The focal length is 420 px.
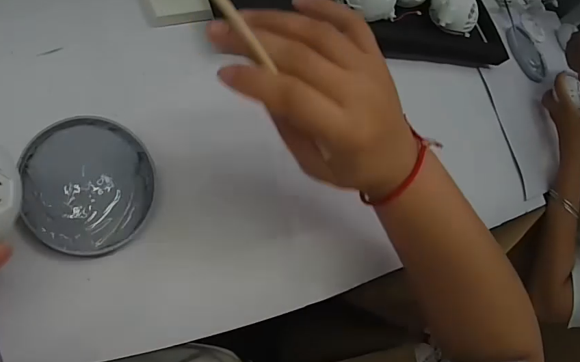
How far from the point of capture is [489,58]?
20.81 inches

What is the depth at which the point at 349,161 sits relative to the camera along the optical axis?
0.225m

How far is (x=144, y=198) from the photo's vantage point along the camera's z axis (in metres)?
0.290

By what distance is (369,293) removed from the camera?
1.326 ft

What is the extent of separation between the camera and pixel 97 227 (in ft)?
0.867

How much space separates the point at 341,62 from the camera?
209mm

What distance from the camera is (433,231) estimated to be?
27.4 cm
